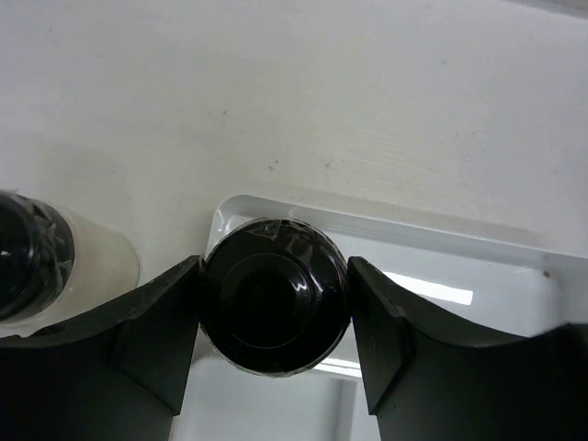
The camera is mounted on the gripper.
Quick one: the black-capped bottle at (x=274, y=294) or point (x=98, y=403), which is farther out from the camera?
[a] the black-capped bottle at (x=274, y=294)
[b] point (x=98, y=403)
a
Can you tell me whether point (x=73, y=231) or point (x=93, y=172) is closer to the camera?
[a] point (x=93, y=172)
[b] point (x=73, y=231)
b
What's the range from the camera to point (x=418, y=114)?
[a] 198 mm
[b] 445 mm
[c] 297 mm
c
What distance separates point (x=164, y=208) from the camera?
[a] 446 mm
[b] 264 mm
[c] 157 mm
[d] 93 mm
b
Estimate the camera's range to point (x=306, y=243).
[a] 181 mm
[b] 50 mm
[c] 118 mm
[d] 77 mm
c
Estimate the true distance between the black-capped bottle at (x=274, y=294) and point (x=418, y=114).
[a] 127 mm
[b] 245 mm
b
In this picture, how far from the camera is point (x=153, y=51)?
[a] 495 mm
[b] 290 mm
b
